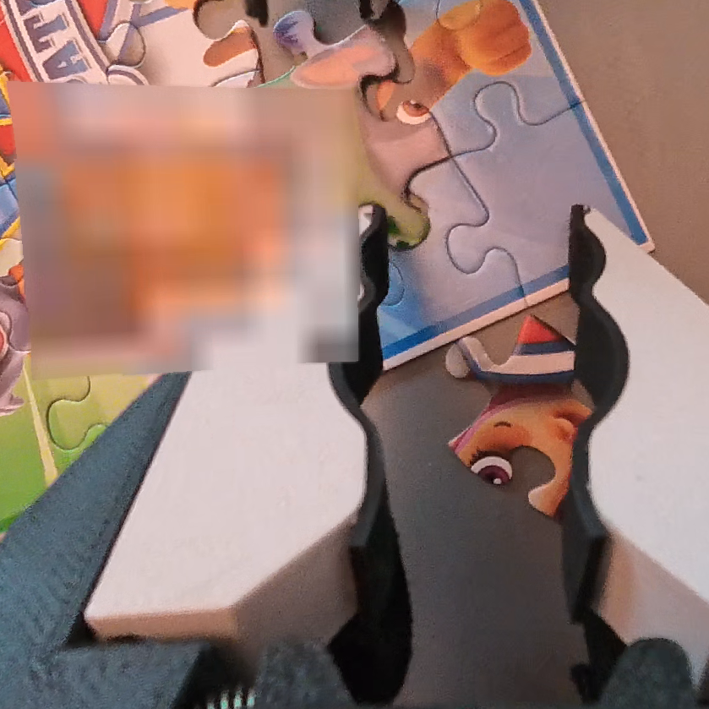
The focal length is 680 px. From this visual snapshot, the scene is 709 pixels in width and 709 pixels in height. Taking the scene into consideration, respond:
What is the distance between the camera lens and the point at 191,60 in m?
0.169

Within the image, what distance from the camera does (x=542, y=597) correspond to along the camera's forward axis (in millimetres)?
148

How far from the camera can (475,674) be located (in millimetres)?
152

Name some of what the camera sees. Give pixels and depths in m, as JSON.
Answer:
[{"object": "grey table", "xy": [680, 5], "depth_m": 0.141}, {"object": "puzzle", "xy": [513, 145], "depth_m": 0.150}]

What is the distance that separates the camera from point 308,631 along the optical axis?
0.075m

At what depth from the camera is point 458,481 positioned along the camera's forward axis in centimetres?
15.3

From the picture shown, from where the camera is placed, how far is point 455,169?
0.503 ft
